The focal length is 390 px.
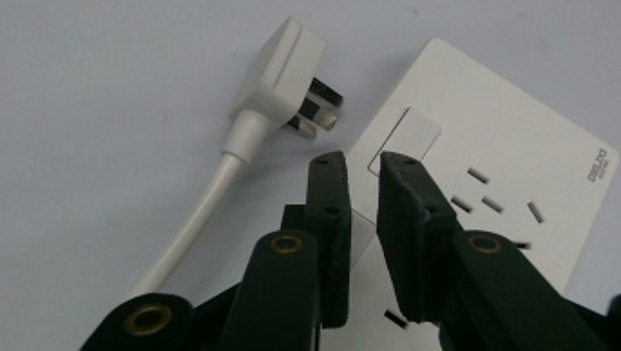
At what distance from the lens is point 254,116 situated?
0.439ft

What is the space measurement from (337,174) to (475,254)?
0.115 ft

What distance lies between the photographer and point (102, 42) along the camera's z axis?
0.168 m

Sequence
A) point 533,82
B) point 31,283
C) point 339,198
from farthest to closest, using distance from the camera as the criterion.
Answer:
point 533,82
point 31,283
point 339,198

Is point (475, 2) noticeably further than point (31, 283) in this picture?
Yes

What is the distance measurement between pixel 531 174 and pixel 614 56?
0.101 metres

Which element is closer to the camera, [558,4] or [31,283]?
[31,283]

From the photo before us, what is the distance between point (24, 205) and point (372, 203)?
12.5 cm

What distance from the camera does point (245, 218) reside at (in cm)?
15.0

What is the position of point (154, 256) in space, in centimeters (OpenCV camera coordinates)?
(-5.6, 2.9, 14.3)

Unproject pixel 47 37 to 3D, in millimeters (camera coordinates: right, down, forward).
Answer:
(-108, -57, 168)

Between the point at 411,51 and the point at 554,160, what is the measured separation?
0.252 feet

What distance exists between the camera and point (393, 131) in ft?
0.445

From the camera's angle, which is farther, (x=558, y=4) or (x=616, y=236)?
(x=558, y=4)

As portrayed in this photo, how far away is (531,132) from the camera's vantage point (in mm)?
139

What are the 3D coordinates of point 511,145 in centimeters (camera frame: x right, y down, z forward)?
(7.3, -1.1, 13.7)

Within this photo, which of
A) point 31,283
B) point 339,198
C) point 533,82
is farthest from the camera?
point 533,82

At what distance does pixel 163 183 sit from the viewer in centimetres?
15.2

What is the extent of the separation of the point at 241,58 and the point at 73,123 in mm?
71

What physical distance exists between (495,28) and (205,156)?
0.478 ft

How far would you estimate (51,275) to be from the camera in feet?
0.458

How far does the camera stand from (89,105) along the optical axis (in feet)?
0.524

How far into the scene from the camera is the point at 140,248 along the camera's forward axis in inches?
5.67
